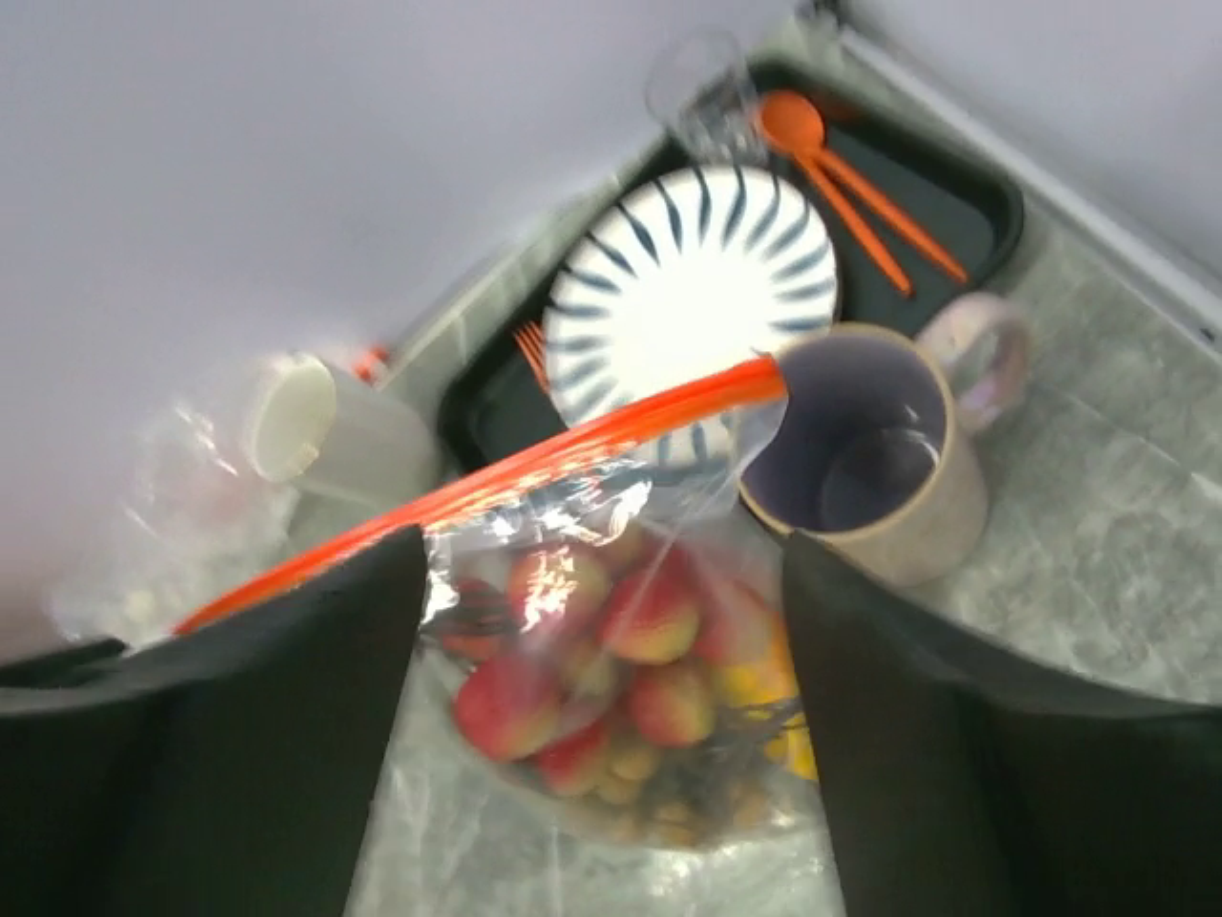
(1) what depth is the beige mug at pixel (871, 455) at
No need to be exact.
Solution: about 0.38 m
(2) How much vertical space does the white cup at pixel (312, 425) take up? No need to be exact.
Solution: about 0.11 m
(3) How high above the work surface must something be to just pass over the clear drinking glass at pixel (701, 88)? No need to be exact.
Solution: about 0.04 m
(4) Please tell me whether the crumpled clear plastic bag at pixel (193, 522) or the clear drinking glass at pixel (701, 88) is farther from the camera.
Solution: the crumpled clear plastic bag
